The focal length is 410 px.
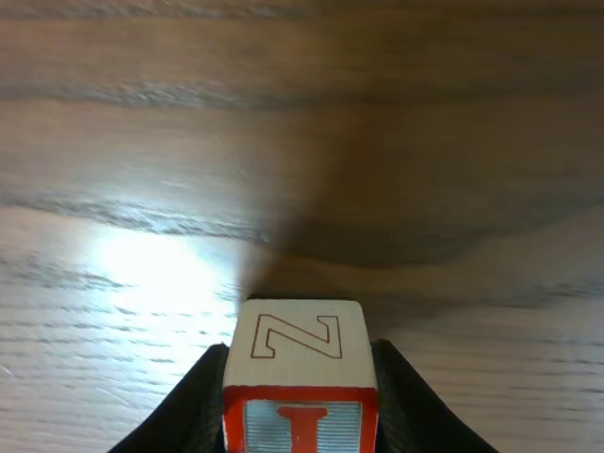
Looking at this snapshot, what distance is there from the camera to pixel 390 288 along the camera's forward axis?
101 mm

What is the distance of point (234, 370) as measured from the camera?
0.077 meters

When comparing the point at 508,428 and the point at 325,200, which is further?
the point at 508,428

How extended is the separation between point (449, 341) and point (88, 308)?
95 mm

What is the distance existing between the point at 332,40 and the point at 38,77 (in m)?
0.064

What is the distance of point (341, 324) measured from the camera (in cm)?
9.1

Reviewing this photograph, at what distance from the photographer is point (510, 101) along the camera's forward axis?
0.278ft

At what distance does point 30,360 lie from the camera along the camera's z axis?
11.3 cm

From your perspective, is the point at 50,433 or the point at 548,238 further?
the point at 50,433

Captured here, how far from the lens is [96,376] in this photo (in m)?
0.114

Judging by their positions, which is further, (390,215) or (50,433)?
(50,433)

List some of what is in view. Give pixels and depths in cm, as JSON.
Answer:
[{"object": "red-and-white block", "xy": [300, 378], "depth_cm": 7.4}]

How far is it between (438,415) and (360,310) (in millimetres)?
35

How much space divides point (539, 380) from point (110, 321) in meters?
0.115

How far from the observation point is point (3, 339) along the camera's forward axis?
4.38 inches

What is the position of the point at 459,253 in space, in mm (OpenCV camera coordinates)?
(37, 6, 97)

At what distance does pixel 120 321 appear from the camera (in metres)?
0.107

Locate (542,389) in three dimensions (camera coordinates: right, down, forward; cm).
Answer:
(6.4, 4.4, 11.0)
